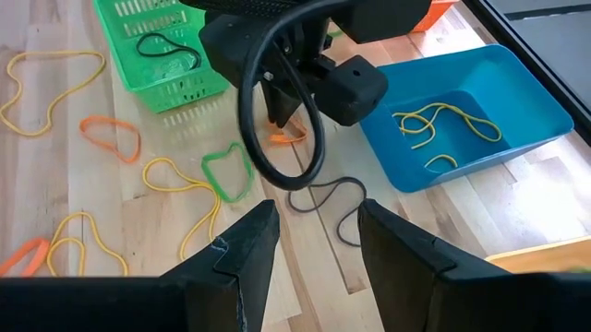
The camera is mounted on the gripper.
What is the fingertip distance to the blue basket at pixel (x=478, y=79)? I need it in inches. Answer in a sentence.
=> Right now, the blue basket at pixel (x=478, y=79) is 14.4 inches from the gripper tips.
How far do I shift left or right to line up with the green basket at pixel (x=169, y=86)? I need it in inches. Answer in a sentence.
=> To line the gripper up with the green basket at pixel (x=169, y=86), it needs to move 5.3 inches to the left.
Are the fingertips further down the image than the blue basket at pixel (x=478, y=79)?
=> Yes.
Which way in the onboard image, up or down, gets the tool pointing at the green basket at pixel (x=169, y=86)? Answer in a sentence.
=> Going by the hand-eye camera, the hand must shift toward the green basket at pixel (x=169, y=86) up.
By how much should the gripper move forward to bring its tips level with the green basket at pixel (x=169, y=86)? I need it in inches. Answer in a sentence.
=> The gripper's remaining advance to be level with the green basket at pixel (x=169, y=86) is 8.2 inches.
